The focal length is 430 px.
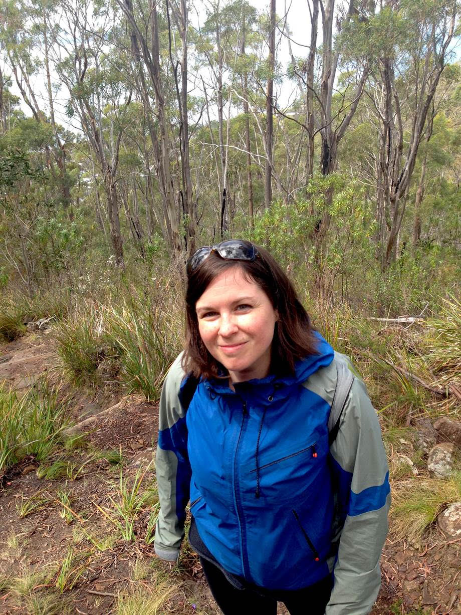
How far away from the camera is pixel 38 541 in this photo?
2541mm

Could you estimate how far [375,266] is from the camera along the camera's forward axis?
23.3 ft

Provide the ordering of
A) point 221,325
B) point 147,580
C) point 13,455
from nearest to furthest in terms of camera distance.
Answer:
point 221,325 → point 147,580 → point 13,455

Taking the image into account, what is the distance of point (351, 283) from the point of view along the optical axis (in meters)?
6.58

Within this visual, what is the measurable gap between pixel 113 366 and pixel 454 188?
66.5 feet

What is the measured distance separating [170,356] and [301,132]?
1687 cm

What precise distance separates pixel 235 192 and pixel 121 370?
18.8 meters

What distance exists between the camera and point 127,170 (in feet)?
76.6

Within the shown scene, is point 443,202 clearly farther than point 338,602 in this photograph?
Yes

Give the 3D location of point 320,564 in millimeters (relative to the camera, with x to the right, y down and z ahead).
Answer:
(255, 730, 1220)

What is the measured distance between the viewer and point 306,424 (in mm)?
1114

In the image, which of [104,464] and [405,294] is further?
[405,294]

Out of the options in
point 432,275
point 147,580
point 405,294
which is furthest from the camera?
point 432,275

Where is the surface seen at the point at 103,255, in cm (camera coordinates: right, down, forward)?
(-457, -188, 1552)

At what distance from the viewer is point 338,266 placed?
5879 mm

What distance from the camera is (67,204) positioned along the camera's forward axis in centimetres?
1922

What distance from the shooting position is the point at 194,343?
4.50 feet

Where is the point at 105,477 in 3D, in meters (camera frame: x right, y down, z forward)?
(-0.90, 1.23, 3.09)

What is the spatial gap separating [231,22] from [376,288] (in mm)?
14297

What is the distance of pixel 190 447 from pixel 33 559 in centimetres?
175

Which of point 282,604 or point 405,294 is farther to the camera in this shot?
point 405,294

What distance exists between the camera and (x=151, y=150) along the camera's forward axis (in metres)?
21.5

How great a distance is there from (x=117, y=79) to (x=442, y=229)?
1326 centimetres
